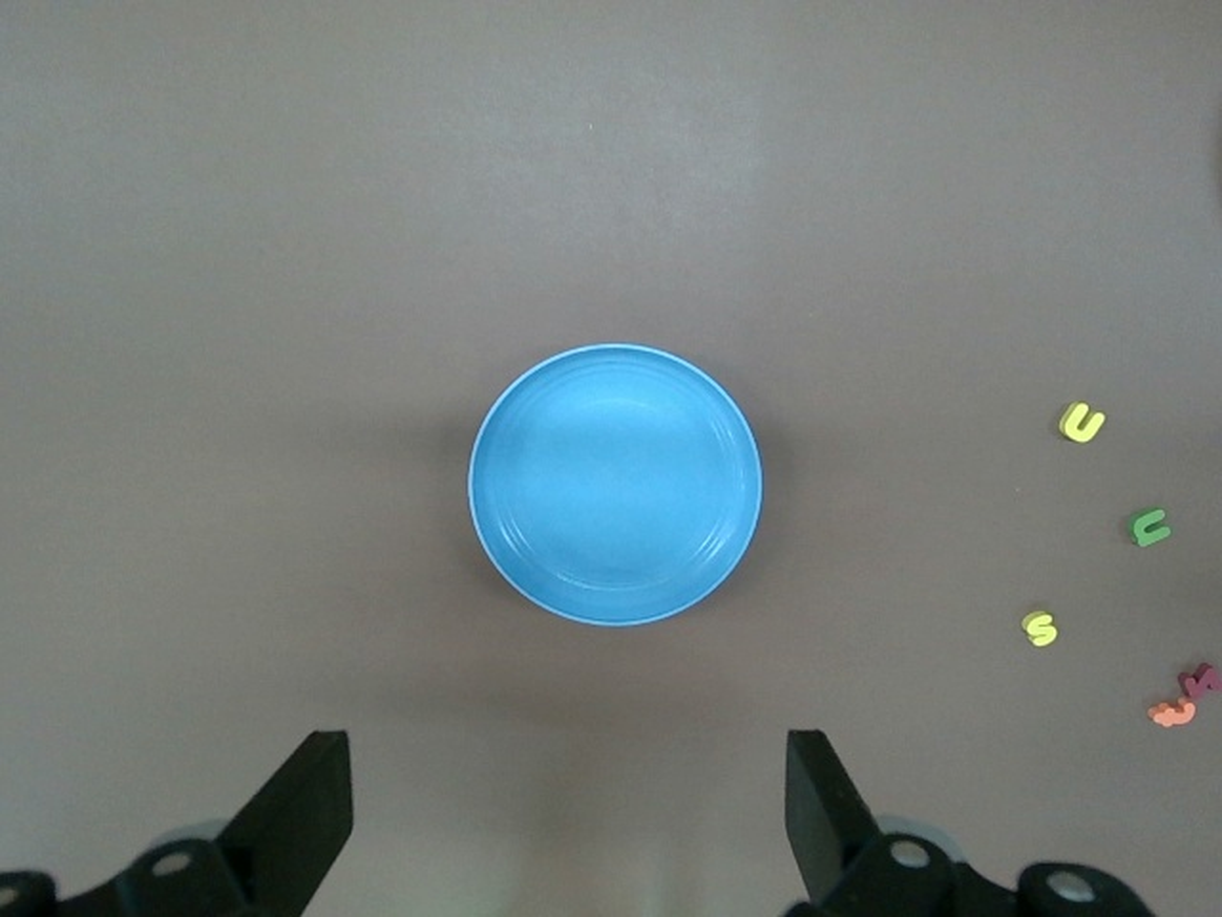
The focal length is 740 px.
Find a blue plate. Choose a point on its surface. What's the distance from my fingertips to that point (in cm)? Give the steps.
Where the fingertips would meet: at (570, 746), depth ≈ 16.4 cm
Blue plate: at (617, 482), depth ≈ 51.6 cm
Ahead = object depth − fingertip depth = 51.6 − 16.4 = 35.2 cm
Right of the fingertips ≈ 1.1 cm
Down from the fingertips ≈ -5.2 cm
Straight-line distance = √(ahead² + right² + down²) = √(35.2² + 1.1² + (-5.2)²) = 35.6 cm
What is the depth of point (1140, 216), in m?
0.480
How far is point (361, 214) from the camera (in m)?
0.476
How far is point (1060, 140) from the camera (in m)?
0.467
